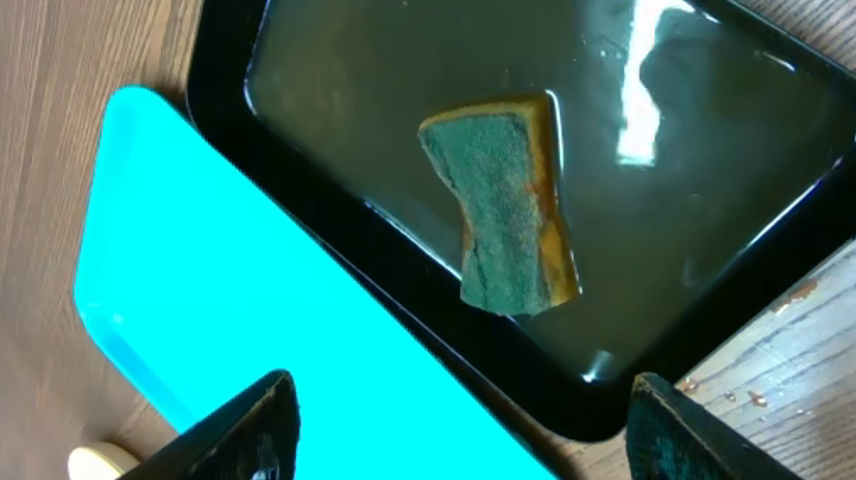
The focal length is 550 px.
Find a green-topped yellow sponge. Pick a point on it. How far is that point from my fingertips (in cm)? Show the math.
Where the fingertips would meet: at (459, 402), depth ≈ 9.5 cm
Green-topped yellow sponge: at (486, 141), depth ≈ 23.2 cm
Ahead = object depth - fingertip depth = 23.2 - 9.5 = 13.7 cm
Right of the fingertips ≈ 1.1 cm
Down from the fingertips ≈ -6.0 cm
Total distance = √(ahead² + right² + down²) = √(13.7² + 1.1² + (-6.0)²) = 15.0 cm
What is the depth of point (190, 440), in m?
0.067
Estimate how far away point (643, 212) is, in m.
0.234
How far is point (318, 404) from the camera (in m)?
0.396
